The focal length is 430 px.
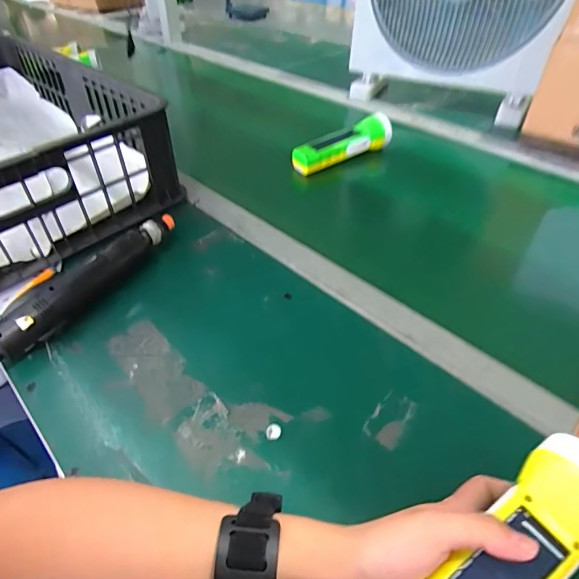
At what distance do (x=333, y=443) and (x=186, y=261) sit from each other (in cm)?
28.7

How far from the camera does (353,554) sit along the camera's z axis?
0.24 m

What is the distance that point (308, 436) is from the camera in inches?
13.97

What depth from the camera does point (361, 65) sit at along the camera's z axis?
0.93 metres

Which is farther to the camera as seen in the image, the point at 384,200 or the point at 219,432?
the point at 384,200

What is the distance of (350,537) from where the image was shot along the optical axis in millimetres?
250

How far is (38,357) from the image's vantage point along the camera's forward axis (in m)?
0.42

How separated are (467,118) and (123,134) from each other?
0.70 meters

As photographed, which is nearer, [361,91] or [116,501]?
[116,501]

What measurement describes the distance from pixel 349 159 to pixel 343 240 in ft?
1.75

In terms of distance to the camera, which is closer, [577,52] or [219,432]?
[219,432]

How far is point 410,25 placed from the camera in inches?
32.93

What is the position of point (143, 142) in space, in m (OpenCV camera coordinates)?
(-0.184, -0.185, 0.532)

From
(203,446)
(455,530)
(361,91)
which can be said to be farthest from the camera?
(361,91)

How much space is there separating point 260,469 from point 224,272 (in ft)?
0.81

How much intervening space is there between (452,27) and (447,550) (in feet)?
2.88

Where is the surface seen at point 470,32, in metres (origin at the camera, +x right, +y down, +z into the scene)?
(0.332, -0.474, 0.796)

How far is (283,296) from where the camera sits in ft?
1.57

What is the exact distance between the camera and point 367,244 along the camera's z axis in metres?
1.23

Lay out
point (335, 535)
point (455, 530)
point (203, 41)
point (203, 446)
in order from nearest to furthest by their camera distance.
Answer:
point (455, 530) → point (335, 535) → point (203, 446) → point (203, 41)

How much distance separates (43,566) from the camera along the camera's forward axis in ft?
0.77

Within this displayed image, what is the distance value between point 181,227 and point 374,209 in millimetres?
691

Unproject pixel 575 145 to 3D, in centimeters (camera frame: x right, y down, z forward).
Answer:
(42.8, -21.5, 65.2)
